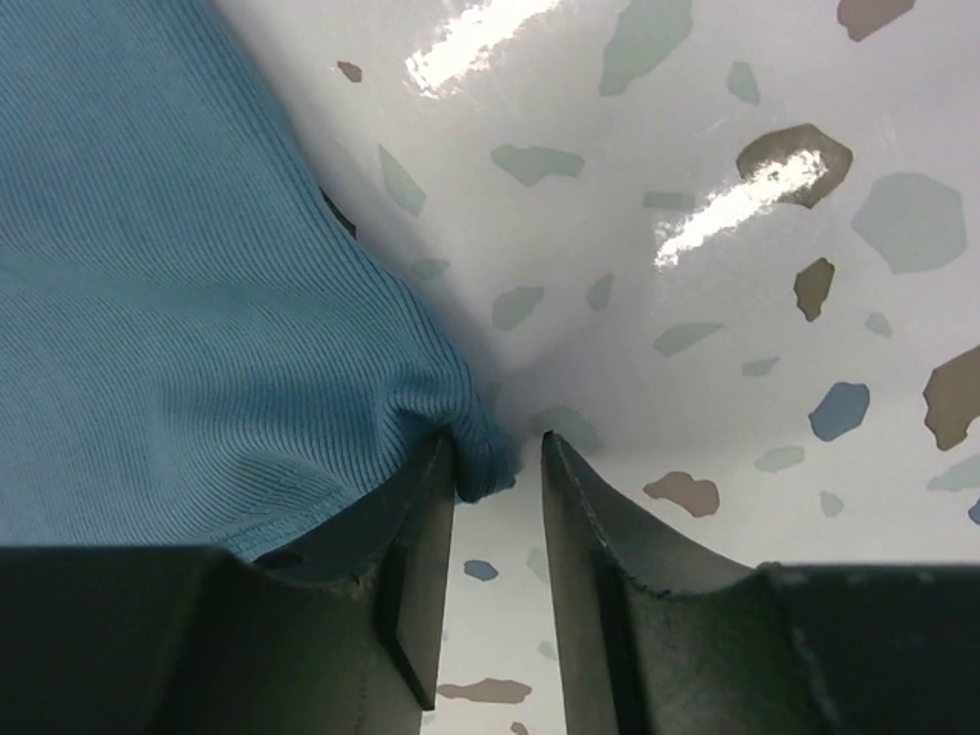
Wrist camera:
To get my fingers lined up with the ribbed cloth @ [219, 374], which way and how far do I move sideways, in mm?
68mm left

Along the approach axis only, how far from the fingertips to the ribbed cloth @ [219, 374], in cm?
Roughly 1.3cm

